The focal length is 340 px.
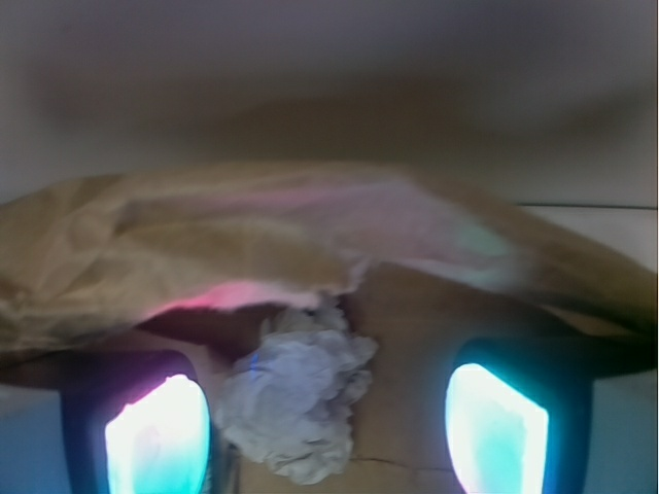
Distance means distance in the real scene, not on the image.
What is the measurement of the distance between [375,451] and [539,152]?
0.479 ft

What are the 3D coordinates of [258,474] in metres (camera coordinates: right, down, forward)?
(-0.023, 0.097, 0.142)

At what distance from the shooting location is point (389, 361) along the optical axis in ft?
0.465

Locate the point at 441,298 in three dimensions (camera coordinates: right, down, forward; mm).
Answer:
(53, 20, 141)

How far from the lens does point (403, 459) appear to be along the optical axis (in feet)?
0.458

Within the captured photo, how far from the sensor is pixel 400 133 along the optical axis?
143 mm

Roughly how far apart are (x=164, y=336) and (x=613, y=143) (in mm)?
209

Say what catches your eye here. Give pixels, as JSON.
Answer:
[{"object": "white paper", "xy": [300, 397]}, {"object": "brown paper bag", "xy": [206, 236]}]

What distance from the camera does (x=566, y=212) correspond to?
0.462 feet

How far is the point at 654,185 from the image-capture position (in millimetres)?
136

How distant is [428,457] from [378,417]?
2.8 cm

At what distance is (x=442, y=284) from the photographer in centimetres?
14.1

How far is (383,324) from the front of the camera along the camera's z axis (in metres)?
0.143

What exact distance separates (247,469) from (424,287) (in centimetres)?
10.9

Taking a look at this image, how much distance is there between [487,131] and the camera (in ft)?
0.463
